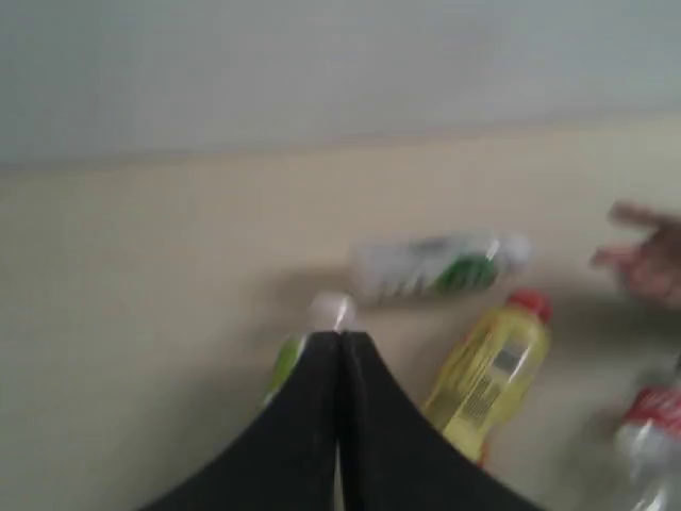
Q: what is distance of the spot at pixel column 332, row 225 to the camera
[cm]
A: 61.1 centimeters
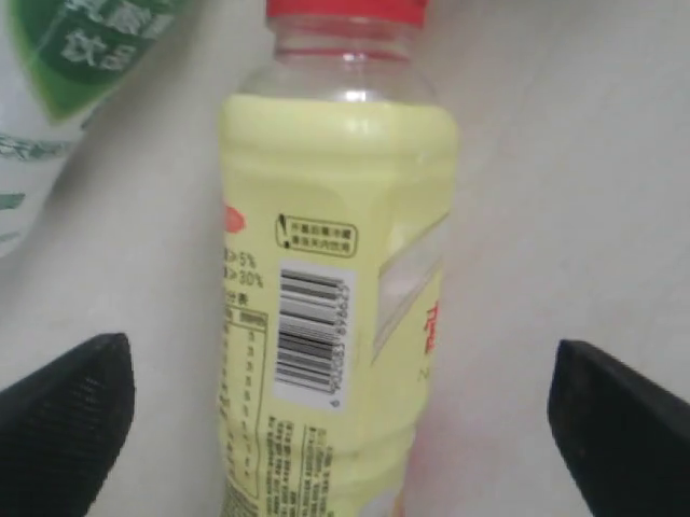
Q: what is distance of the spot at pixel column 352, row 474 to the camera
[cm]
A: 13.5 centimeters
